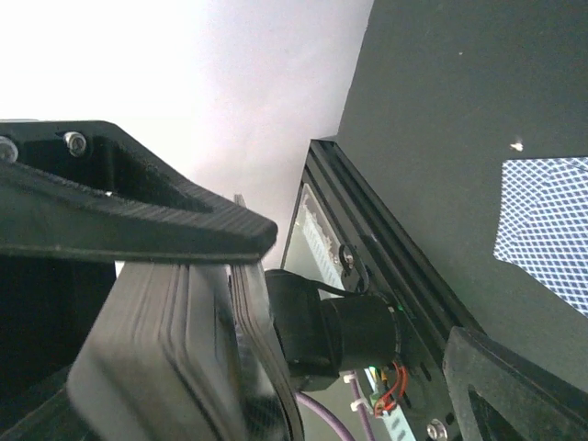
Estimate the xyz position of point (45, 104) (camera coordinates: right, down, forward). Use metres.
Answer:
(-0.298, -0.143, 0.433)

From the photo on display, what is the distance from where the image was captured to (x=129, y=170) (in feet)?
0.345

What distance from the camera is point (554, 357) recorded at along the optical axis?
19.1 cm

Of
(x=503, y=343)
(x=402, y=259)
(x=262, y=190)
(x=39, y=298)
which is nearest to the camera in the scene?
(x=39, y=298)

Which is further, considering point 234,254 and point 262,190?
point 262,190

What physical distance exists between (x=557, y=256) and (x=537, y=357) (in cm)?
5.9

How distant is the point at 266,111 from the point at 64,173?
1.401 feet

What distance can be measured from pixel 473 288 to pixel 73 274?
23.8 centimetres

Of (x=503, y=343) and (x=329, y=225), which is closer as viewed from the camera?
(x=503, y=343)

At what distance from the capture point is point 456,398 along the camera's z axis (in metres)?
0.088

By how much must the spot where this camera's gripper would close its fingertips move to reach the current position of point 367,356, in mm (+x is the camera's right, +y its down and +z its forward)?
(60, 76, 195)

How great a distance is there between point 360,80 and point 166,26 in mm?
232

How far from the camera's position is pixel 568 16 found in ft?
0.612

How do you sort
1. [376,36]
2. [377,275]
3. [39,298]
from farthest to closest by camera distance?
1. [376,36]
2. [377,275]
3. [39,298]

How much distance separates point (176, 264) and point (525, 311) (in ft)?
0.703

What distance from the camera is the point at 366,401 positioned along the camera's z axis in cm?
37.2

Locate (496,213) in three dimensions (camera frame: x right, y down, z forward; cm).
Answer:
(13.2, -0.5, 22.8)

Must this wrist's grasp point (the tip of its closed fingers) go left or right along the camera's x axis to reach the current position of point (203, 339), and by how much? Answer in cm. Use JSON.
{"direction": "left", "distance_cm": 1.7}

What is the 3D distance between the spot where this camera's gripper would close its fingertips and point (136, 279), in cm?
4.9

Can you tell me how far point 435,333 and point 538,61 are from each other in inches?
7.55

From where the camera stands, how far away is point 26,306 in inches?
3.74

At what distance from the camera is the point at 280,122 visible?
0.516 meters

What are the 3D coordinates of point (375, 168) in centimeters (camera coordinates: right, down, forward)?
(8.8, -5.5, 37.2)

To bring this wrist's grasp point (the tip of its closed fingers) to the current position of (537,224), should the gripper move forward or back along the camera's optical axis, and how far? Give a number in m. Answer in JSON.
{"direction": "forward", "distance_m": 0.105}

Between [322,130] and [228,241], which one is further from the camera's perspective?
[322,130]

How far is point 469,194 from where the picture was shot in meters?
0.249

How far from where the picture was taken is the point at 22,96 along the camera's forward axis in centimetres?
42.2
